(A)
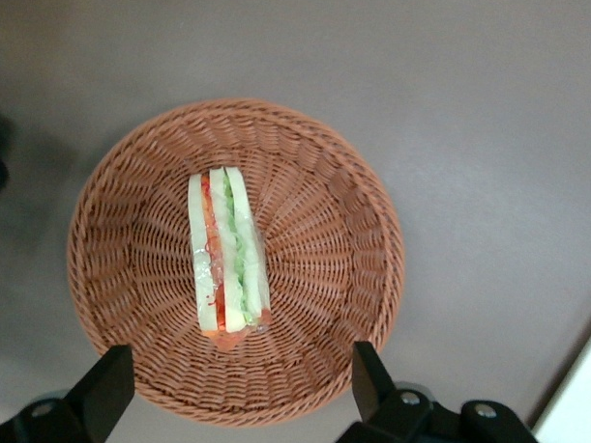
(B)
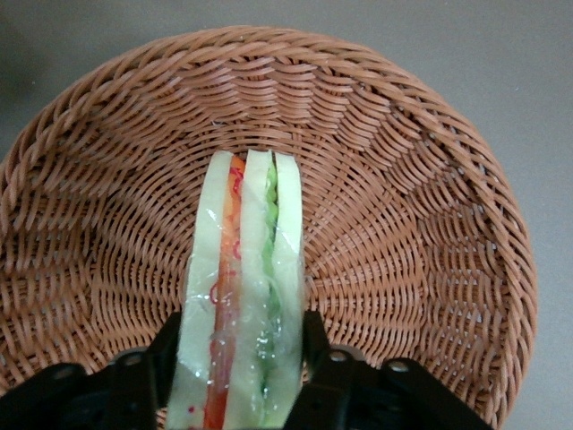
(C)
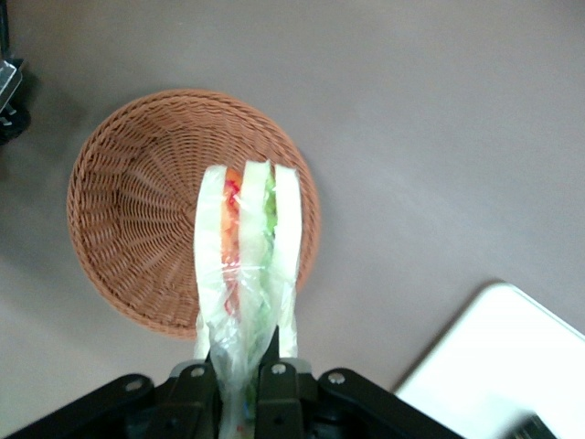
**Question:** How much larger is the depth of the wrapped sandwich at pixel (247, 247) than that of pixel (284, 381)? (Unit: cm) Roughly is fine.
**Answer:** The wrapped sandwich at pixel (247, 247) sits 4cm further back.

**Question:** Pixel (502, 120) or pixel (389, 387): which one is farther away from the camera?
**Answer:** Pixel (389, 387) sits farther back.

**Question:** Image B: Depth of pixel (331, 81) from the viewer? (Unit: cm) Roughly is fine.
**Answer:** Close to 17cm.

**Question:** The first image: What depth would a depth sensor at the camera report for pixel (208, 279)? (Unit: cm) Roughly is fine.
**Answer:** Maybe 28cm.

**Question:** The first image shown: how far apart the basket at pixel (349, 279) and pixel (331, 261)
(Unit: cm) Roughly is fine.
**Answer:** 3cm

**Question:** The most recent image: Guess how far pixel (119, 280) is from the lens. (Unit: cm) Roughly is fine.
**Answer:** 44cm.

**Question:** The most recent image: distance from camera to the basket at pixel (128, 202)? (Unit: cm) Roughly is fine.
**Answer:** About 44cm from the camera.

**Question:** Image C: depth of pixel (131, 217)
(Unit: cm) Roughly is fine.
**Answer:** Approximately 45cm.

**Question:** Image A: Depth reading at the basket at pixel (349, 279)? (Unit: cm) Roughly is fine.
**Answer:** 37cm, roughly.

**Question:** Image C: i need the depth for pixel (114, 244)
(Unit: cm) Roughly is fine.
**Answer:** Its depth is about 45cm.

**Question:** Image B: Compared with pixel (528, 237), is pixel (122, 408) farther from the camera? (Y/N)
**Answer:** N.

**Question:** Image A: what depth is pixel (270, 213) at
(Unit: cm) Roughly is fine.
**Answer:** 36cm.

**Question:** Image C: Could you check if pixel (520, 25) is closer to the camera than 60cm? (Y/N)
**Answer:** Y.

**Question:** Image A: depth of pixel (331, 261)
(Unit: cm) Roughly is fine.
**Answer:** Roughly 36cm.

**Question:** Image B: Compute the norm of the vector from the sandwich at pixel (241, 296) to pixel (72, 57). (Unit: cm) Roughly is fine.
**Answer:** Roughly 18cm.

